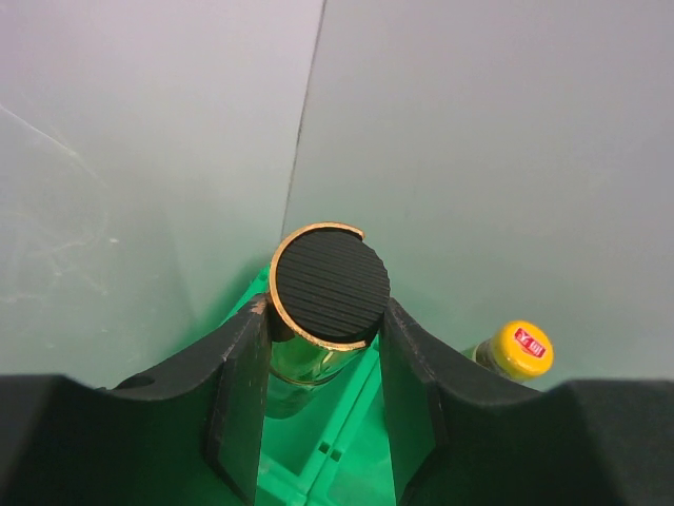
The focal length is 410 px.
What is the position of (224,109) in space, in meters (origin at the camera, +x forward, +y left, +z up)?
(0.212, 0.053, 0.076)

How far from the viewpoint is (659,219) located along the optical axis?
23.4cm

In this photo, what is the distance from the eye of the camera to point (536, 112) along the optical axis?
226 millimetres

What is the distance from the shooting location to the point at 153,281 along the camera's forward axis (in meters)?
0.236

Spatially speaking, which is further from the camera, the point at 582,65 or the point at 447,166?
the point at 447,166

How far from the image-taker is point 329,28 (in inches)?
9.79

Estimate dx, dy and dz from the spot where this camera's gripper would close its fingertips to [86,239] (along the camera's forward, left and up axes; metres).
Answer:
(0.019, 0.098, 0.025)

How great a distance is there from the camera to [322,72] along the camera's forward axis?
0.271m

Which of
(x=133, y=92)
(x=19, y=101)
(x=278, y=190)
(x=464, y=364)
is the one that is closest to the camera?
(x=464, y=364)

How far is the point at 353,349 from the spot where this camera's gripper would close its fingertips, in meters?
0.032

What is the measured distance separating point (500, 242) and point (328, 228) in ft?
0.666

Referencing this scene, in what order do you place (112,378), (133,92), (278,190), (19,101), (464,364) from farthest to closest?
(278,190) → (112,378) → (133,92) → (19,101) → (464,364)

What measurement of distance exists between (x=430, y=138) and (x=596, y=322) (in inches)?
7.39

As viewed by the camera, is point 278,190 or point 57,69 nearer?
point 57,69

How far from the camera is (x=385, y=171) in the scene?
0.305 meters

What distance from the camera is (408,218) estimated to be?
0.327 metres

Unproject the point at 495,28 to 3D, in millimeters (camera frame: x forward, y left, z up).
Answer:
(207, -85, 116)

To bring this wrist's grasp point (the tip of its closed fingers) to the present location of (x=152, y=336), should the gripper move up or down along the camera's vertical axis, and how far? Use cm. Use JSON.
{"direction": "down", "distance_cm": 3.5}

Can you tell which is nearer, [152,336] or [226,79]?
[226,79]

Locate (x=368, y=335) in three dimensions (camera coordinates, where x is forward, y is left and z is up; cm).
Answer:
(11.4, -1.1, -2.2)

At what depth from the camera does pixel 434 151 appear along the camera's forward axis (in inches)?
10.80

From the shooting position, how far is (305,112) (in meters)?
0.302

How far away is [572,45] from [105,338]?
0.280 m

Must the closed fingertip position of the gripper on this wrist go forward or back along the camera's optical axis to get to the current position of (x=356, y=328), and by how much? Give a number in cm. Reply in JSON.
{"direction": "back", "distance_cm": 2.9}

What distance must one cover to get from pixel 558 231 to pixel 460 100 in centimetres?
10.9

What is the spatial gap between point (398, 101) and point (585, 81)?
4.01 inches
